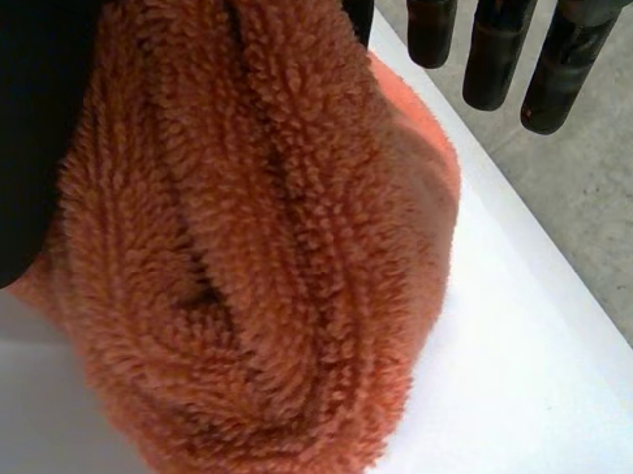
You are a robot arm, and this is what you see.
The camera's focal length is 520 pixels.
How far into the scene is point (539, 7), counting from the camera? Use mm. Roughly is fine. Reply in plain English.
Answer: Looks like 578 mm.
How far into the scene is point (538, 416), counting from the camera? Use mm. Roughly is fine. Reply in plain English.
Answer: Looks like 235 mm.
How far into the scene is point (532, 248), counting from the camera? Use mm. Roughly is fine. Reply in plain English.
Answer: Looks like 450 mm.
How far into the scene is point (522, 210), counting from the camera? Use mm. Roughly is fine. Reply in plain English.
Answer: Looks like 530 mm.
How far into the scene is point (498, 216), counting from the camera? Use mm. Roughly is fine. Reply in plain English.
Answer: Looks like 432 mm.
